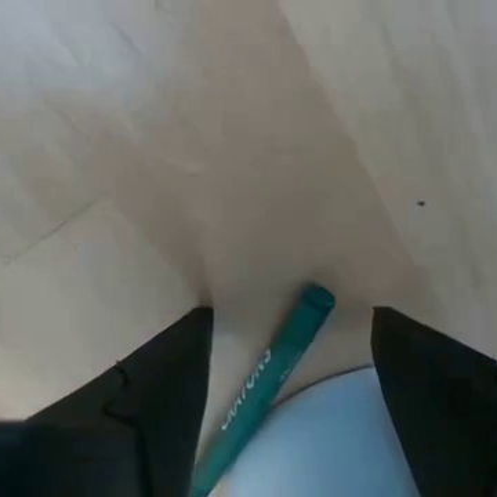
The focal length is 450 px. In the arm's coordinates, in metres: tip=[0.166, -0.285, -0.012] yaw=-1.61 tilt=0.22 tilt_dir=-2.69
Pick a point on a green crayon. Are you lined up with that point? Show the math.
Green crayon: at (269, 372)
Going straight down, the gripper lands at: (293, 330)
Error right in the image: about -0.007 m
Error up in the image: about -0.008 m
Image right, in the arm's axes = (cos(yaw), sin(yaw)) = (cos(-1.61), sin(-1.61)) = (-0.039, -0.999)
Image up, in the arm's axes = (-sin(yaw), cos(yaw)) = (0.999, -0.039)
Move = error right * image right + error up * image up = -0.007 * (-0.039, -0.999) + (-0.008) * (0.999, -0.039) = (-0.008, 0.007) m
Target = tip + move = (0.166, -0.285) + (-0.008, 0.007) = (0.158, -0.278) m
Distance to move = sqrt((-0.008)^2 + 0.007^2) = 0.011 m
Lined up (within 0.02 m)? 0.011 < 0.02, so yes
